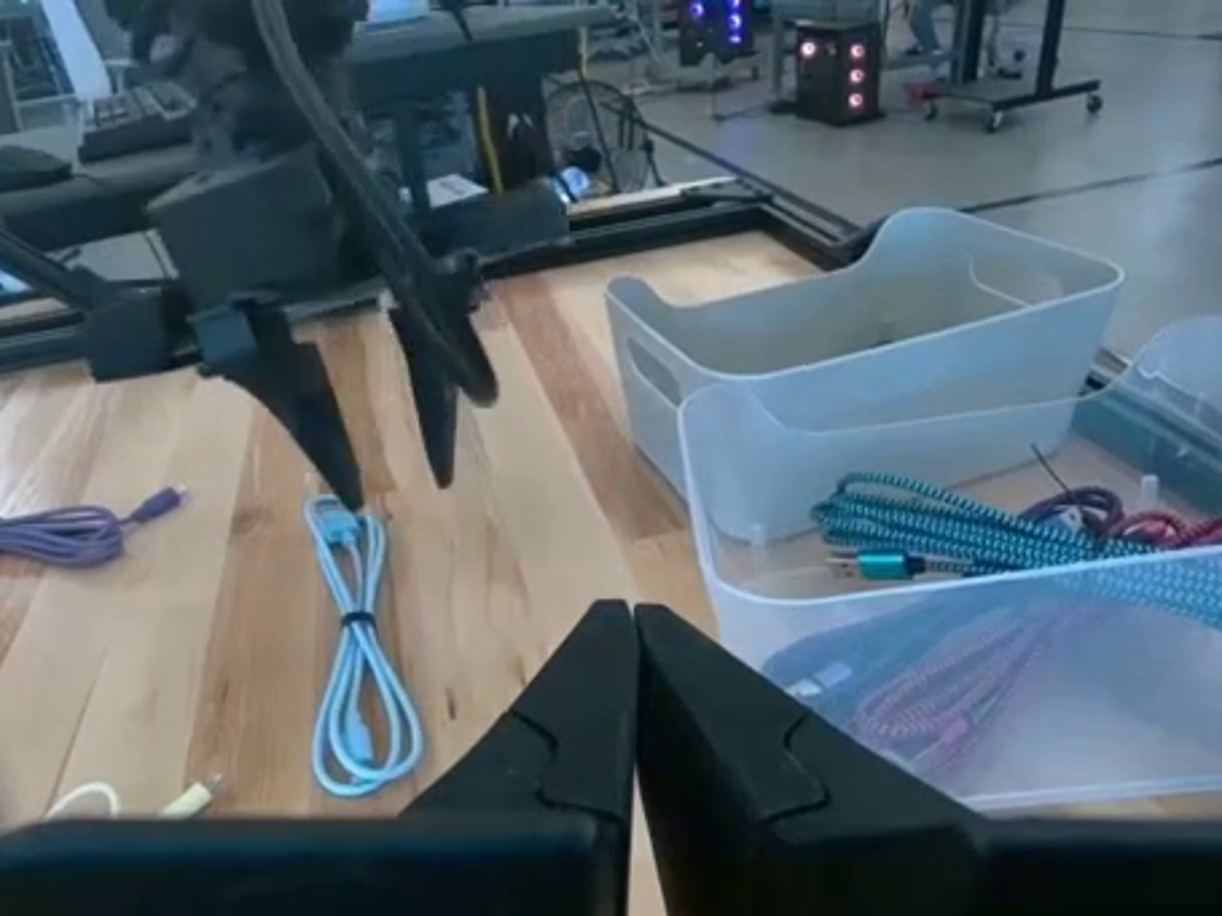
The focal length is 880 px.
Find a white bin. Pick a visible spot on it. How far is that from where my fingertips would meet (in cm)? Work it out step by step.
Where the fingertips would meet: pixel (638, 636), depth ≈ 10.9 cm
White bin: pixel (790, 337), depth ≈ 46.3 cm
Ahead = object depth - fingertip depth = 46.3 - 10.9 = 35.4 cm
Right of the fingertips ≈ 11.5 cm
Down from the fingertips ≈ -9.8 cm
Distance = √(ahead² + right² + down²) = √(35.4² + 11.5² + (-9.8)²) = 38.5 cm
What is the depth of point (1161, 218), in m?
2.79
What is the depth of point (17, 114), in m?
2.53
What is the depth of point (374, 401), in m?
0.53
